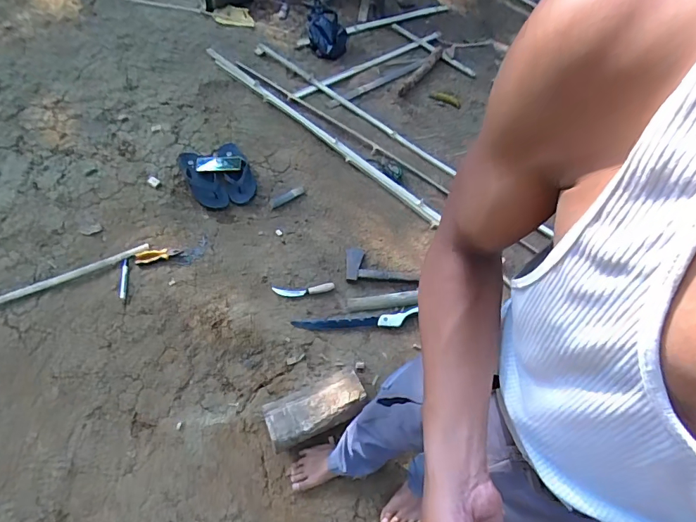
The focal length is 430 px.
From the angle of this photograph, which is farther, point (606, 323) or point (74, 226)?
point (74, 226)

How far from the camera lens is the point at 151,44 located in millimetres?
2075

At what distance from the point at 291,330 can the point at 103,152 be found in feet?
3.588

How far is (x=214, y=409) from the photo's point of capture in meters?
1.301

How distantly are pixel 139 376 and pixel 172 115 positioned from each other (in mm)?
1087

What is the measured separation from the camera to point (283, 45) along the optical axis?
201.8 centimetres

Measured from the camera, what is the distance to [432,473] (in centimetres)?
37.8

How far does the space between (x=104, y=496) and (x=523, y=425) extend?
48.52 inches

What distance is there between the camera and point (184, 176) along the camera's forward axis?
162.6cm

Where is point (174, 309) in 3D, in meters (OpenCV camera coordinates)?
(-0.570, 0.160, 1.418)

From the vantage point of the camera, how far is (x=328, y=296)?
1451 mm

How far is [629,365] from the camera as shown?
245 millimetres

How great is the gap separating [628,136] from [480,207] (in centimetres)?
13.4

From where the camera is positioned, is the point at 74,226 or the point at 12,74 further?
the point at 12,74

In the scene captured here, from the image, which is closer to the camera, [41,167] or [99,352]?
[99,352]

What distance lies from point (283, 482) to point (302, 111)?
1.396m

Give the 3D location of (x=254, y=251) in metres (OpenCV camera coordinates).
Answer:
(-0.330, -0.034, 1.525)

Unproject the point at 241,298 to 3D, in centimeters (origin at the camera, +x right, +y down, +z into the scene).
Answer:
(-35.3, 12.4, 142.6)

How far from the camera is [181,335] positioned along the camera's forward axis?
1377mm

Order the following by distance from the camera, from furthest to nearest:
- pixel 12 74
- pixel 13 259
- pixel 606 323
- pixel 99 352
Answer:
1. pixel 12 74
2. pixel 13 259
3. pixel 99 352
4. pixel 606 323

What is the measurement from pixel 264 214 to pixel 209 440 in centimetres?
78.4

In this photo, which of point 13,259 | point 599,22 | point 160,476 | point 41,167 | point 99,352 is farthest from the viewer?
point 41,167

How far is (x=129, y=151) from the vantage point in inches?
68.31
